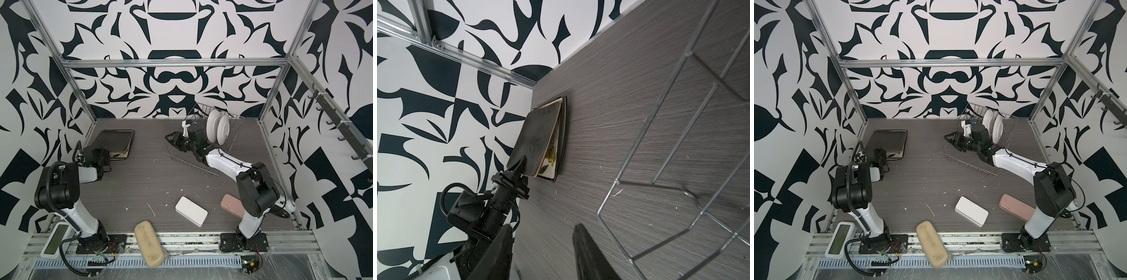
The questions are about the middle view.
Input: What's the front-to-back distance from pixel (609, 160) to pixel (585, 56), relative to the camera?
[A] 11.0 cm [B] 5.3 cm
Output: A
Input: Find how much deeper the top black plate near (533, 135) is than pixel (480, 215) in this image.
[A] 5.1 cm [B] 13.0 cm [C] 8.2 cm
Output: B
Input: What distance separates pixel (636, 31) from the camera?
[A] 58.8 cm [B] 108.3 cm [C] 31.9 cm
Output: C
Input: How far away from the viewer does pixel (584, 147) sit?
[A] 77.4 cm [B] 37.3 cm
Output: B
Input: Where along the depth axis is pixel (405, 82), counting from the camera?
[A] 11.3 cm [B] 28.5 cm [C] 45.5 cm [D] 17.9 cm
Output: C
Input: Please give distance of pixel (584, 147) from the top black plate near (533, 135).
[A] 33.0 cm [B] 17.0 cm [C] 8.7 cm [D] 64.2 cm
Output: B
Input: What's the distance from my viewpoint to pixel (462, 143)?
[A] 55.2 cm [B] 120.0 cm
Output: A
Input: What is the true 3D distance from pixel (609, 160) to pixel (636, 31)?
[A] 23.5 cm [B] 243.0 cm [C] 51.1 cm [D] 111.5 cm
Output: A
